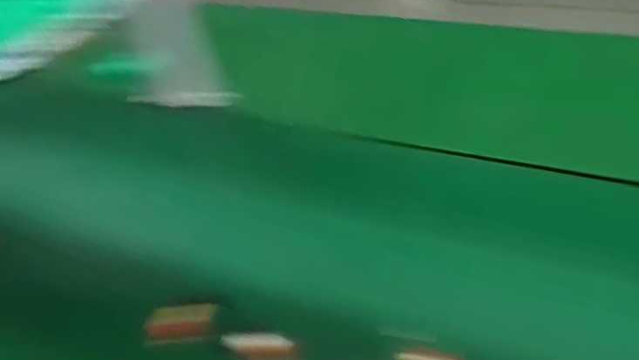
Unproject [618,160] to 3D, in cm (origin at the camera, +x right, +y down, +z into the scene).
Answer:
(40.7, -2.6, 73.6)

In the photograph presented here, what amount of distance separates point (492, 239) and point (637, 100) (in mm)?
270

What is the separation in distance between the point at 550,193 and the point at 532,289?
0.433ft

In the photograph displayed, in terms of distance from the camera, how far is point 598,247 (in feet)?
2.347

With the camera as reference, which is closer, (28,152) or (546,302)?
(546,302)

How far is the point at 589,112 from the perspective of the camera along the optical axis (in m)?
0.742

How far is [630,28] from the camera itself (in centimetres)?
229.8

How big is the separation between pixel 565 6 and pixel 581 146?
1950 mm

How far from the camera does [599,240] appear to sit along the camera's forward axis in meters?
0.717

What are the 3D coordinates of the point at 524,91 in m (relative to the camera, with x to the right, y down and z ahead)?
(0.279, -0.121, 0.752)

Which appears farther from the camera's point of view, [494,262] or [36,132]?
[36,132]

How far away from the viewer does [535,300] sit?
0.724 meters

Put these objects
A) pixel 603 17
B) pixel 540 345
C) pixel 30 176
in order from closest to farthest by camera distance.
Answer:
1. pixel 540 345
2. pixel 30 176
3. pixel 603 17

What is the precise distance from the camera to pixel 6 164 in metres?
1.105

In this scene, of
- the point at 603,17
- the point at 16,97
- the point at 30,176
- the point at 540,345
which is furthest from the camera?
the point at 603,17

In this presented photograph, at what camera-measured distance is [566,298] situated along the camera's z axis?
0.716m

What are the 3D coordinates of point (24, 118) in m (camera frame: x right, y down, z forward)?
(-0.502, -0.106, 1.071)

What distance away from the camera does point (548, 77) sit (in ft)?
2.451

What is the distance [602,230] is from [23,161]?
3.252 feet

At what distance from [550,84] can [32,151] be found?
909 millimetres

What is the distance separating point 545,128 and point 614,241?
0.579 ft

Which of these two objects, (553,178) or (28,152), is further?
(28,152)

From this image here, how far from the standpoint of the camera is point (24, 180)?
45.27 inches
